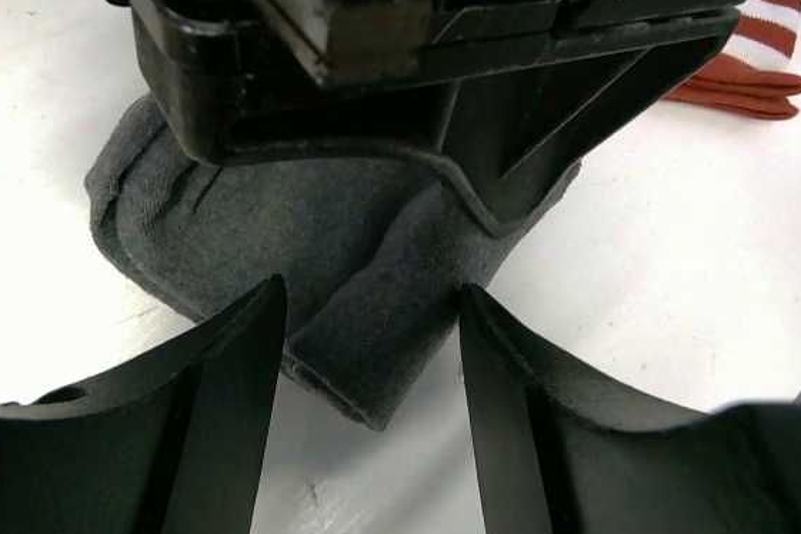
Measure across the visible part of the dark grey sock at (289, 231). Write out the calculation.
Actual span ≈ 10.1 cm
Opposite edges: (119, 127), (449, 330)
Apparent span = √((449 - 119)² + (330 - 127)²) = 387 px
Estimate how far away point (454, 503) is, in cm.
18.1
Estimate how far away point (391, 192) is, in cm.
17.1
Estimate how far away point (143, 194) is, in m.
0.145
